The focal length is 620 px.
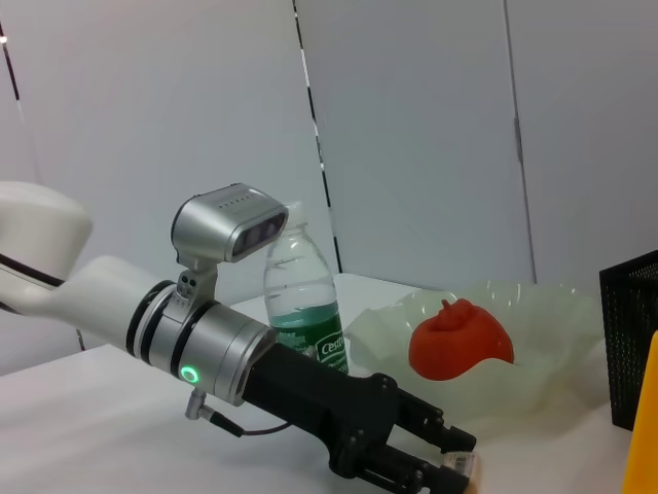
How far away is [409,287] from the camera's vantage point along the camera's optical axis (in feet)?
2.823

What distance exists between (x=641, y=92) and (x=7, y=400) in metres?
0.705

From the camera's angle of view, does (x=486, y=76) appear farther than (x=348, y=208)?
No

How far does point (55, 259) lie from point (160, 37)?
20.77 inches

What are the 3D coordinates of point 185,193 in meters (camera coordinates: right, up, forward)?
(-0.218, 0.079, 0.905)

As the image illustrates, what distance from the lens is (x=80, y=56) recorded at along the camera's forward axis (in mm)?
821

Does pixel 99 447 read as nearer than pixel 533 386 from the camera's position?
No

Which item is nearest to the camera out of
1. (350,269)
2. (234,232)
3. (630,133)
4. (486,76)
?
(234,232)

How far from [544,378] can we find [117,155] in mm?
649

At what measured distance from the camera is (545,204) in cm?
63.7

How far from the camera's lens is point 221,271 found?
94.7 centimetres

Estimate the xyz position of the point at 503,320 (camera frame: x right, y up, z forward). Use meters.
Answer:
(0.158, -0.068, 0.589)

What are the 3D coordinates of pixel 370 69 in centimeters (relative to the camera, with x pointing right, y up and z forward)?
(4.6, 23.6, 82.3)

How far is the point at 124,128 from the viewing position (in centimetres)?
85.6

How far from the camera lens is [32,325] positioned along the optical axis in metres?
0.832

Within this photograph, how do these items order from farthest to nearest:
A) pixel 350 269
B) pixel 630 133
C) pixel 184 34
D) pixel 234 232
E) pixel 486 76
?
pixel 350 269, pixel 184 34, pixel 486 76, pixel 630 133, pixel 234 232

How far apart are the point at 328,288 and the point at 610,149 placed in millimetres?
281

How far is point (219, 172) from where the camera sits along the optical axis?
922 millimetres

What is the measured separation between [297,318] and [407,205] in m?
0.376

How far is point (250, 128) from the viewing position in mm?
934

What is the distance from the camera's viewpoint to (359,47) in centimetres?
83.2

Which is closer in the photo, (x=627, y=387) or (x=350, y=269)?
(x=627, y=387)

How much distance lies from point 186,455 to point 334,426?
18.1 centimetres
